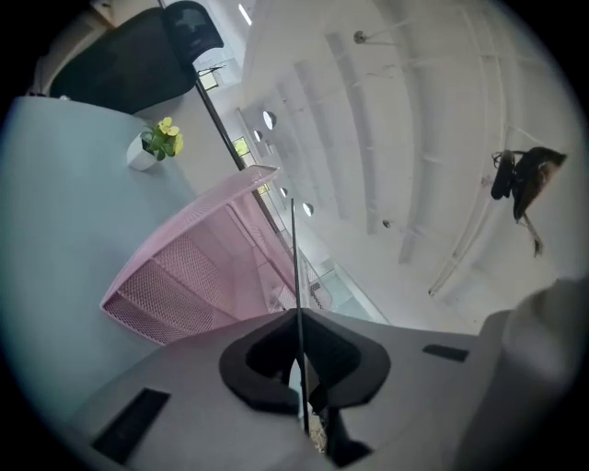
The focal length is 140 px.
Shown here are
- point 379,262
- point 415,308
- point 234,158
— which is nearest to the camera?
point 234,158

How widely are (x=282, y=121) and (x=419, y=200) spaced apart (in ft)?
17.091

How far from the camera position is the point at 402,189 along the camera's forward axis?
2352 mm

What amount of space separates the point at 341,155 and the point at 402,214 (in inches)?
88.88

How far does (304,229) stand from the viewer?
5833mm

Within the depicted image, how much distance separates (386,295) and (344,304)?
6.492 feet

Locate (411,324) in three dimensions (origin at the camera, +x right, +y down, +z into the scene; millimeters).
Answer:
(2609, 1981, 2296)

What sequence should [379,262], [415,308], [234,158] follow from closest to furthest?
[234,158], [415,308], [379,262]

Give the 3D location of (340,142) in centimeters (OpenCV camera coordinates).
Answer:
(116.1, -256.0, 321.4)

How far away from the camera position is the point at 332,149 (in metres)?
3.624

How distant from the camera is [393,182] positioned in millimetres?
2476

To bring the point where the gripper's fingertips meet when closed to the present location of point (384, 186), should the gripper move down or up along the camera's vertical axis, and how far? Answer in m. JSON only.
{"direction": "up", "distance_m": 1.217}

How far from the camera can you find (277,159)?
226.29 inches

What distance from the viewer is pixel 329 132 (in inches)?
130.89

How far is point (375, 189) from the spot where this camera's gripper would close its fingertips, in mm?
3701

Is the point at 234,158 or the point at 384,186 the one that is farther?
the point at 384,186

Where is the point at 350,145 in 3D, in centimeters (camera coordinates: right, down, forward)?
(133.6, -229.5, 298.5)

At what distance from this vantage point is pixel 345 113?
246.4 centimetres

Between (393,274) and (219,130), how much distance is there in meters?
4.267

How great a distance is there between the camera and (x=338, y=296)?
4.880 metres

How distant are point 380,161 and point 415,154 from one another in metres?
0.865

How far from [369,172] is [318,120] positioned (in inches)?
83.44

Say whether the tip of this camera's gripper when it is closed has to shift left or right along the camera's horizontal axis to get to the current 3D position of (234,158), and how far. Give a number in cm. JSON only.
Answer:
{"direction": "left", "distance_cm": 30.1}

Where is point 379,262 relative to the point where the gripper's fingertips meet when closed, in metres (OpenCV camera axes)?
(2.356, 0.675, 3.483)

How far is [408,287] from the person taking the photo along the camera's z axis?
9.272ft

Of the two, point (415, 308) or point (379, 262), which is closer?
point (415, 308)
